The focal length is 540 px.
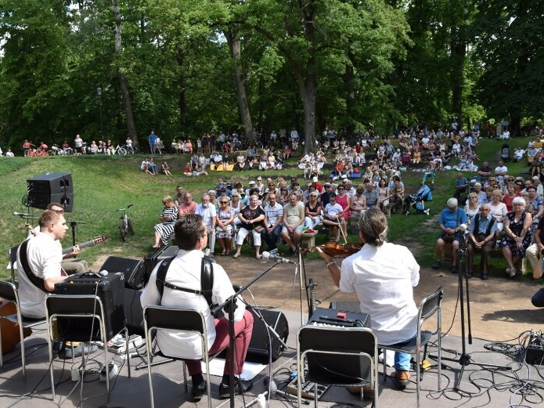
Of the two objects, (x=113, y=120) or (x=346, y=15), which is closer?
(x=346, y=15)

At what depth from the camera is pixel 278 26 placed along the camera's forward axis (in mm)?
23811

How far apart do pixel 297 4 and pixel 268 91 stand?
1230 centimetres

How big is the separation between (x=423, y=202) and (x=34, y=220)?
33.2 feet

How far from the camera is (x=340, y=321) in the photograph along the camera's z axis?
393 cm

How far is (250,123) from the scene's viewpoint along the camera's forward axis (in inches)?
1162

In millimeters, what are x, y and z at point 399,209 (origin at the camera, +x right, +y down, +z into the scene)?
(3325, 143, 14122)

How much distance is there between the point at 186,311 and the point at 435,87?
30860 millimetres

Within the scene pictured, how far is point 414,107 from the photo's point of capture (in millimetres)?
32641

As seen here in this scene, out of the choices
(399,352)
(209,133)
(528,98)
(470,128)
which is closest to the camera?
(399,352)

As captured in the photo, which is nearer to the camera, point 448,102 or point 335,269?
point 335,269

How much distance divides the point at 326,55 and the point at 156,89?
11650 millimetres

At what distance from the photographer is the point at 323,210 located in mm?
11596

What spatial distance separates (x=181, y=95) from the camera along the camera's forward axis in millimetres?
35392

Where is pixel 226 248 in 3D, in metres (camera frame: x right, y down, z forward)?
(-0.94, 0.92, 11.25)

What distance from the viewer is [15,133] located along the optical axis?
35.6m

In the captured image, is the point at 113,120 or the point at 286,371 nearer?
the point at 286,371

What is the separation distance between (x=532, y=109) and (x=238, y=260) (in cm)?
2132

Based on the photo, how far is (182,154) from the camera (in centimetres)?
2798

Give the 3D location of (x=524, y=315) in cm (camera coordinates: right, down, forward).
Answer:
(320, 141, 685)

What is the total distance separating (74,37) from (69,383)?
1074 inches

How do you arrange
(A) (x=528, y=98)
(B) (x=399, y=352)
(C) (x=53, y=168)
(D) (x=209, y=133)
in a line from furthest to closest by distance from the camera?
(D) (x=209, y=133)
(A) (x=528, y=98)
(C) (x=53, y=168)
(B) (x=399, y=352)

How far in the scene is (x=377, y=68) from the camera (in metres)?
27.4
